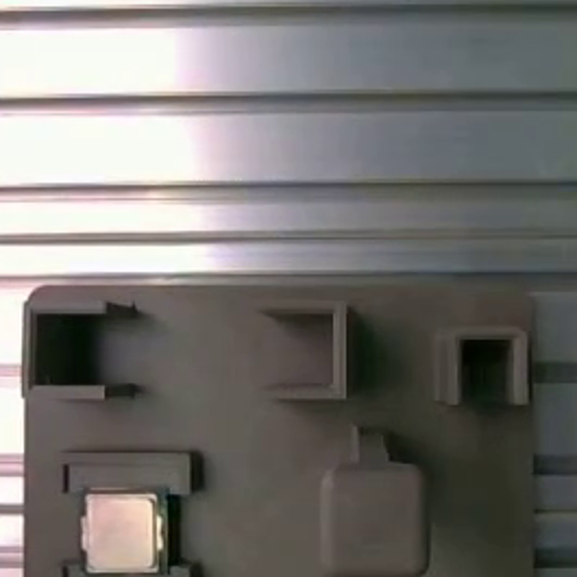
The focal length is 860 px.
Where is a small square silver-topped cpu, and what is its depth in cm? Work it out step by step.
Pixel: (123, 521)
Edge pixels: (81, 533), (164, 533)
Size in pixels = 164 - 81 = 83 px
Actual size ≈ 3.5 cm
Depth = focal length * actual size / size in pixels = 860 * 3.5 / 83 = 36.3 cm
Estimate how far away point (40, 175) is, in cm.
38.3
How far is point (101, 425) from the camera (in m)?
0.37
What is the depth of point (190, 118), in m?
0.38
